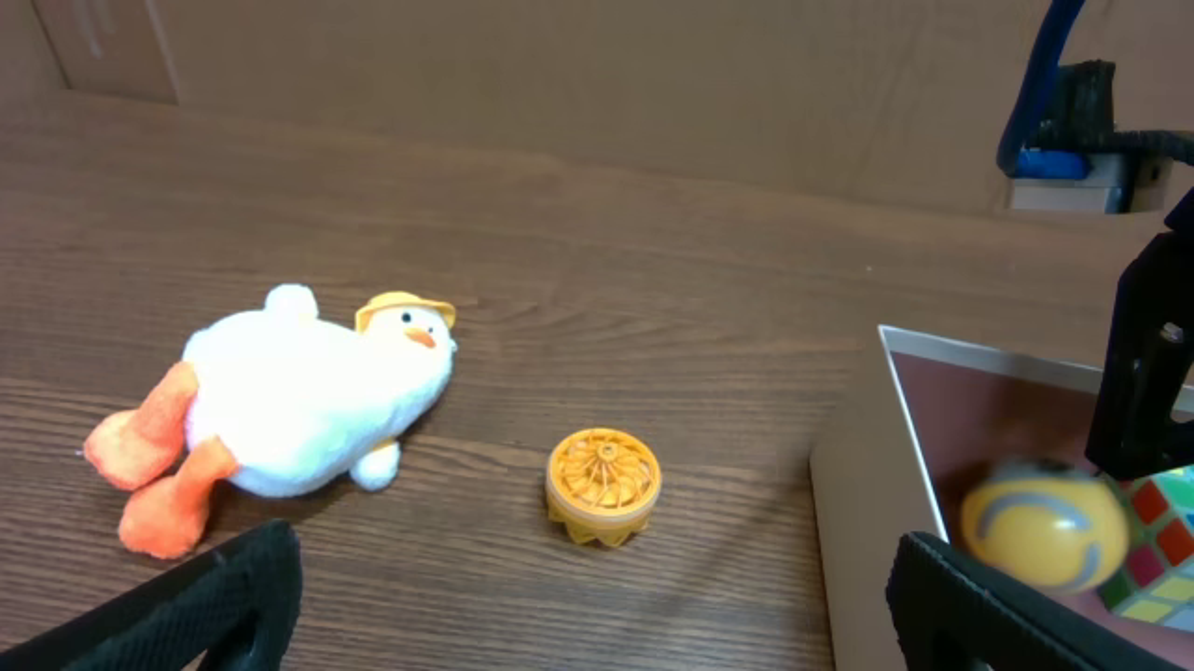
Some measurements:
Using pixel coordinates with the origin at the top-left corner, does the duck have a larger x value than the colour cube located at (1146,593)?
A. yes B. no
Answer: B
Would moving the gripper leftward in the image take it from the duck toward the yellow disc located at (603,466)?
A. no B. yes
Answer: A
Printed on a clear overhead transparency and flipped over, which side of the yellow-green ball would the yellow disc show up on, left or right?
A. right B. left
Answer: A
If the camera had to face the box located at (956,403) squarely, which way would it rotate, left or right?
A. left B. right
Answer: B
